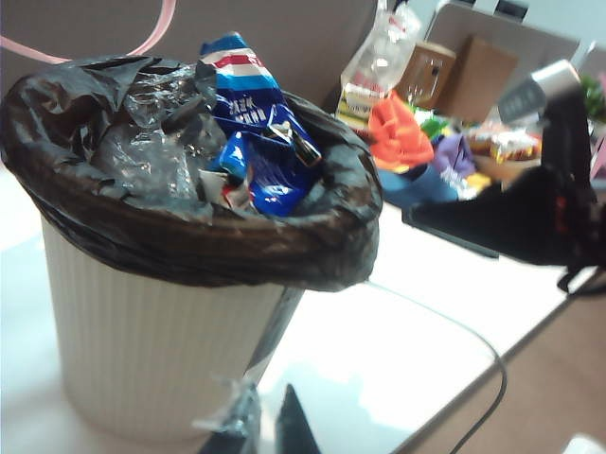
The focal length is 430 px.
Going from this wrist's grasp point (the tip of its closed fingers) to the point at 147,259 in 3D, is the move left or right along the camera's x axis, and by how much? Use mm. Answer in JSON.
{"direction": "left", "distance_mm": 75}

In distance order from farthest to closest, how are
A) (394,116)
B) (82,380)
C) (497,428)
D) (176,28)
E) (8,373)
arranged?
(497,428)
(394,116)
(176,28)
(8,373)
(82,380)

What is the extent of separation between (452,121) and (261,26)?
75.8 cm

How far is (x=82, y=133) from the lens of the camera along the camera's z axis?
0.909ft

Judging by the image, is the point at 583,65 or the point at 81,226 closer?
the point at 81,226

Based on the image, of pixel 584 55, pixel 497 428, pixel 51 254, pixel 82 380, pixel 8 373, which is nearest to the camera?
pixel 51 254

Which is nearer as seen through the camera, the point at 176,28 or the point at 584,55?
the point at 176,28

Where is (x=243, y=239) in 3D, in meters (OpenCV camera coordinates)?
(-0.034, 0.006, 0.217)

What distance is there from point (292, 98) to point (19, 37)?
0.48 metres

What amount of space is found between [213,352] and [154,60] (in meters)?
0.24

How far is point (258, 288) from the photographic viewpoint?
26.5cm

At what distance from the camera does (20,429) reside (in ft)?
1.15

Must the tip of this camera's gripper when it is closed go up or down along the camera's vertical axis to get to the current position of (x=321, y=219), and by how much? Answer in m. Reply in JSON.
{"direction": "up", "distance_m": 0.043}

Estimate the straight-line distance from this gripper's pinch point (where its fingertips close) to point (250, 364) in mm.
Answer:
256

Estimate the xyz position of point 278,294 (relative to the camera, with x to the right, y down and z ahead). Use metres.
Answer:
(-0.022, 0.045, 0.288)

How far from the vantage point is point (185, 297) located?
0.25 metres

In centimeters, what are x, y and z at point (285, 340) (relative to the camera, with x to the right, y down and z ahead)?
(-3.1, 13.4, 51.3)

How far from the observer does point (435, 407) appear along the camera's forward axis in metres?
0.50

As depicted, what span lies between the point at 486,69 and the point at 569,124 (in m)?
1.22

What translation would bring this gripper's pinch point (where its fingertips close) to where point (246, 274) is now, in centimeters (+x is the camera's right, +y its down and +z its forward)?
(-2.5, -1.3, 13.2)

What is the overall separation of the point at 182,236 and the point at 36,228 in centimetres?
43.8

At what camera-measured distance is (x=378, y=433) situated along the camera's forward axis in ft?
1.47

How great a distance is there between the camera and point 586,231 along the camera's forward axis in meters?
0.25

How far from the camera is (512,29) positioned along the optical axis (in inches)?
59.14

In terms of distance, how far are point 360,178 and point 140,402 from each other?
9.19 inches

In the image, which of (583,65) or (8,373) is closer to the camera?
(8,373)

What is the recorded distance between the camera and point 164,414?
13.22 inches
